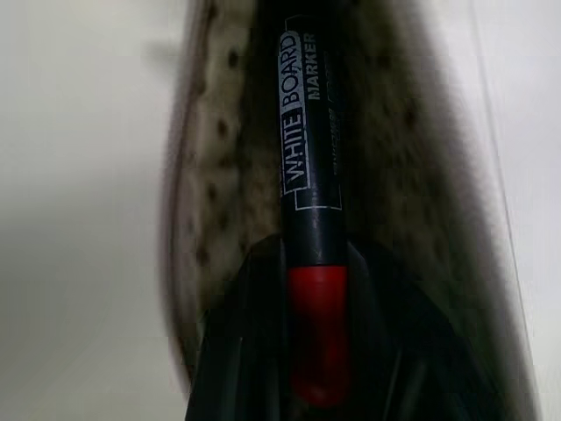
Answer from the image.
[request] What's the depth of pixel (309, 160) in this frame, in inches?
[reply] 3.7 inches.
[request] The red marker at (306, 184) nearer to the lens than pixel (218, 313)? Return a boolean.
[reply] False
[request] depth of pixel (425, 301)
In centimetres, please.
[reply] 6.6 centimetres.
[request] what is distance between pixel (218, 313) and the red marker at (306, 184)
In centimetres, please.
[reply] 4.2 centimetres.
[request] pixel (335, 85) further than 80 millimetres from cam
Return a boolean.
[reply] True
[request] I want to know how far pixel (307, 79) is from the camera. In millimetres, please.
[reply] 98 millimetres.
